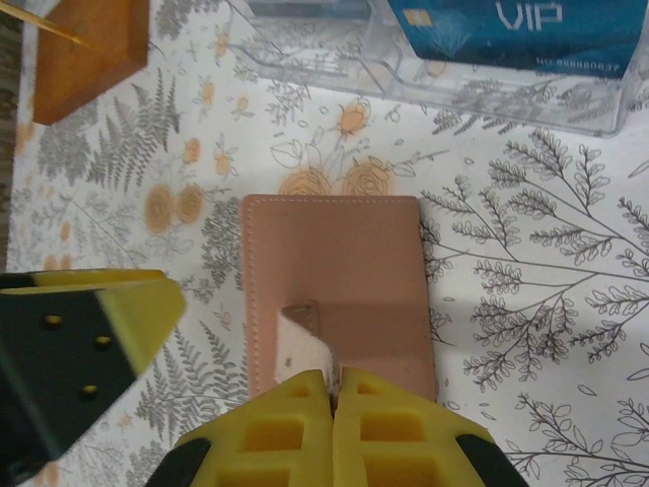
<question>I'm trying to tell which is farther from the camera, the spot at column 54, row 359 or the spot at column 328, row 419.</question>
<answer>spot at column 54, row 359</answer>
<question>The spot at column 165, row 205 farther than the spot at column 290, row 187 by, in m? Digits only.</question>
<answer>0.075</answer>
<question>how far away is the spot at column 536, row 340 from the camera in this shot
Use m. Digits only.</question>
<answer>0.151</answer>
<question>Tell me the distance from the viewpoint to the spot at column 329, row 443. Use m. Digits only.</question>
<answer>0.063</answer>
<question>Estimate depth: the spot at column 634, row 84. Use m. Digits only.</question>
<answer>0.139</answer>
